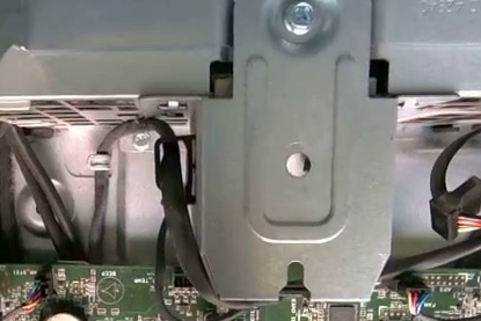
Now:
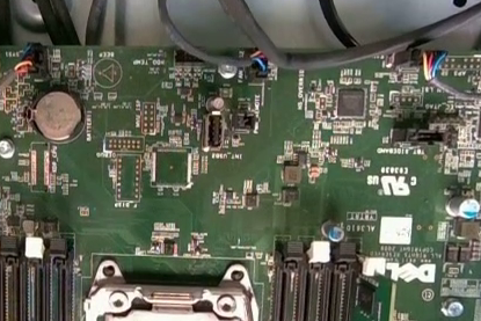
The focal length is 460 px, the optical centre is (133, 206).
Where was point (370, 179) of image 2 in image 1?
out of view
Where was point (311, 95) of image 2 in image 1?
[303, 311]
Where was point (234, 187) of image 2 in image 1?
out of view
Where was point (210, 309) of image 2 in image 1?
out of view
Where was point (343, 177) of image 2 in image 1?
out of view
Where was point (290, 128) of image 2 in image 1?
out of view
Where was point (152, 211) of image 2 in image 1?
out of view
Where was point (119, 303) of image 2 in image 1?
out of view
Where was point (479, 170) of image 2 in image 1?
out of view
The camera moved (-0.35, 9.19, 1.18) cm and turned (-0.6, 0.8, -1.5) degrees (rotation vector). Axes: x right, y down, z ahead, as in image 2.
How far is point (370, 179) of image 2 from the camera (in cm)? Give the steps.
Match in image 1: out of view, so can't triangulate
Depth ~ 19.2 cm
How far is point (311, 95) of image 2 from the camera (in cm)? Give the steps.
Match in image 1: (303, 311)
Lens distortion: small
Without the rotation = (303, 311) rotated by (0.6, -0.8, 1.5) degrees = (293, 310)
Parallax in y = 310 - 95 = 215 px
Pixels from centre = 310 - 206 = 104 px
Depth = (focal length * move down - pixels from centre * move ahead) / parallax = (460 * 9.19 - 104 * 1.18) / 215 = (4227.4 - 122.72) / 215 = 4104.68 / 215 = 19.1 cm
